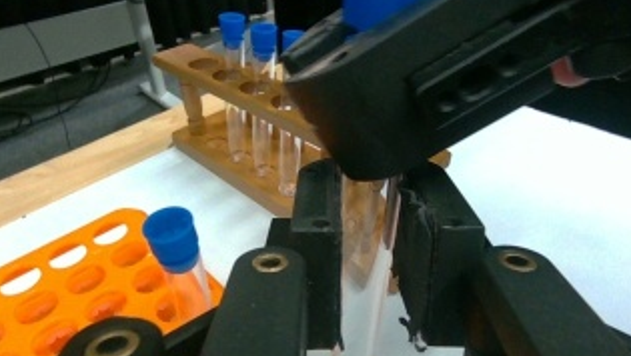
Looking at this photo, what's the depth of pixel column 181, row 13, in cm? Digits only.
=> 223.0
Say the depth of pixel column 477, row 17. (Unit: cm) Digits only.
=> 6.7
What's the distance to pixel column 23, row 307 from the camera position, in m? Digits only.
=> 0.201
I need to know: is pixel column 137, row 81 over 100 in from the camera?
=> no
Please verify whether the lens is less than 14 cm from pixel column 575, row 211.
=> no
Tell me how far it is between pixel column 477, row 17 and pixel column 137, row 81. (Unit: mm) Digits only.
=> 2106
